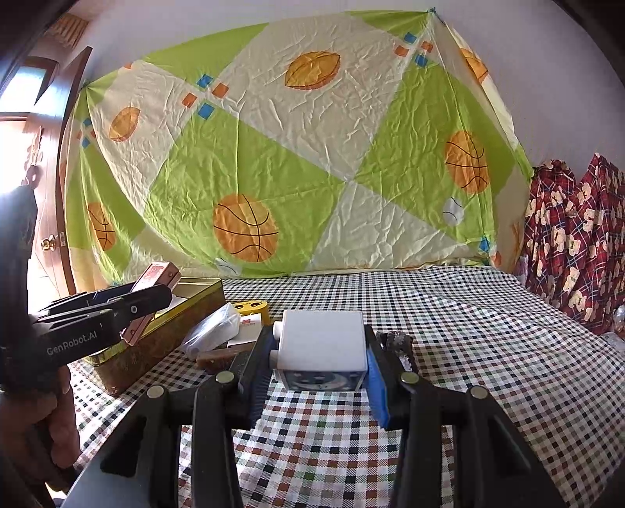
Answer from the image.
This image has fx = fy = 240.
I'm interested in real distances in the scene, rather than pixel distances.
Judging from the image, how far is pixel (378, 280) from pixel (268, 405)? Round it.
14in
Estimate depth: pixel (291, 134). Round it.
18in
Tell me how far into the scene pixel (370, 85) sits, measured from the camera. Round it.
17in
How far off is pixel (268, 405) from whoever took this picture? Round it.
7in
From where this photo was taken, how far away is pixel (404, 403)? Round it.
3in
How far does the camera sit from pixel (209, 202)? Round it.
20in
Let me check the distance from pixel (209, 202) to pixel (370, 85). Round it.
18in
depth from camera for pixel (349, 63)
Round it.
16in
